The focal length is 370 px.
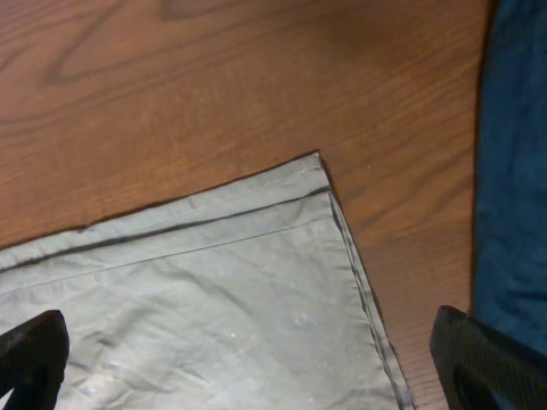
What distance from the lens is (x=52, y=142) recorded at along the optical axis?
0.348m

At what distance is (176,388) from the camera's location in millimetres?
329

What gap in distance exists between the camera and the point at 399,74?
11.88 inches

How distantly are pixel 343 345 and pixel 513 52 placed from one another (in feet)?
0.834

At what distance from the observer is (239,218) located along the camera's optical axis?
321 millimetres

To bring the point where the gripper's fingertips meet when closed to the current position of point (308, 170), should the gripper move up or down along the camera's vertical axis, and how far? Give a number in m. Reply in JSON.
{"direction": "up", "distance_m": 0.064}

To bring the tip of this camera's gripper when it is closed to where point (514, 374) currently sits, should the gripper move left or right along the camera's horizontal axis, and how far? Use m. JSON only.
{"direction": "right", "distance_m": 0.051}

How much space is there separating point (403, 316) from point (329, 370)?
7.5cm

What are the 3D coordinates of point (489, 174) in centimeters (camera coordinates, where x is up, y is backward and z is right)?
(2.3, -28.7, 16.1)

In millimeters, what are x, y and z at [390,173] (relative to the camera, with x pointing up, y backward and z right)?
(25, -303, 93)

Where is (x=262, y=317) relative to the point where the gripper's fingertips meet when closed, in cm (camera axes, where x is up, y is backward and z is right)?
(-6.2, -22.3, -0.2)

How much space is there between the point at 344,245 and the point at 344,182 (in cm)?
5.1

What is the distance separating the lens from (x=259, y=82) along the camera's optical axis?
318 millimetres

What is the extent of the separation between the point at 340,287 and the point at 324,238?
4.2 centimetres

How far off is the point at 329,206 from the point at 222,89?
0.138 meters

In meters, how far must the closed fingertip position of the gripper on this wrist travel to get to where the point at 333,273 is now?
0.223

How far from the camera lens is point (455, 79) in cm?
29.6

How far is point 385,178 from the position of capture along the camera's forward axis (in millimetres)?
303

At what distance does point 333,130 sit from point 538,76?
144 millimetres

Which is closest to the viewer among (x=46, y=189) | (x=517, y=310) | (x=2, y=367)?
(x=2, y=367)

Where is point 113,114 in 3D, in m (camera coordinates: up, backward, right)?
(0.086, -0.338, -0.151)

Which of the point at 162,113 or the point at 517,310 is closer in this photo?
the point at 517,310

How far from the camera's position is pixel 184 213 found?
1.078 feet

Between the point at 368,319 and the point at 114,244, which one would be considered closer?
the point at 368,319

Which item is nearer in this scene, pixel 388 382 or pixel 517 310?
pixel 517 310

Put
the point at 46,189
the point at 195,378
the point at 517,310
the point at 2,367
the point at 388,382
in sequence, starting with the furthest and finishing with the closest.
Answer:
the point at 46,189
the point at 195,378
the point at 388,382
the point at 517,310
the point at 2,367

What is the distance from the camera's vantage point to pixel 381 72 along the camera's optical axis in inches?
11.96
